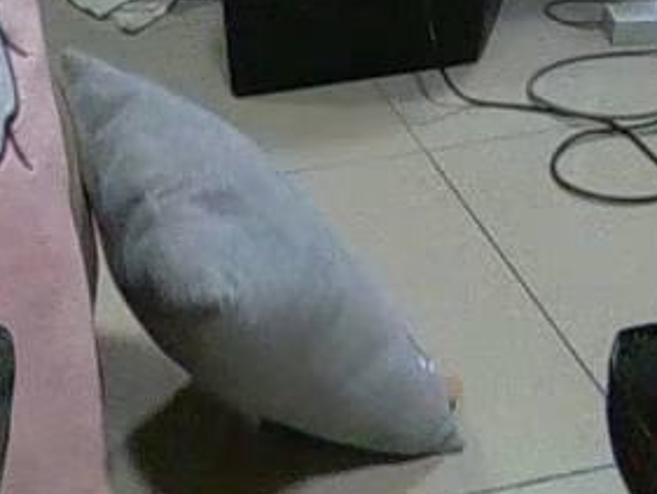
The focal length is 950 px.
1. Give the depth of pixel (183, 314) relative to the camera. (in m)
Somewhere near 0.556 m.
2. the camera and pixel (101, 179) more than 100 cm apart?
No
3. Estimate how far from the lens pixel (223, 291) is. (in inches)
It's roughly 21.9 in from the lens.
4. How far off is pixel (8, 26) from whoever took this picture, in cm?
Roughly 31.4 cm.
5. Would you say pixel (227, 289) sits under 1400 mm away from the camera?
Yes
